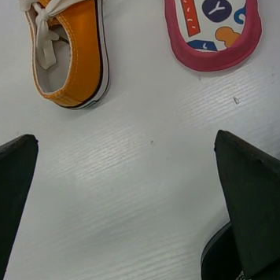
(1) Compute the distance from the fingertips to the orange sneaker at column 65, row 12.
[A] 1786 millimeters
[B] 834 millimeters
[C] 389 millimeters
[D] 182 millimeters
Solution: [D] 182 millimeters
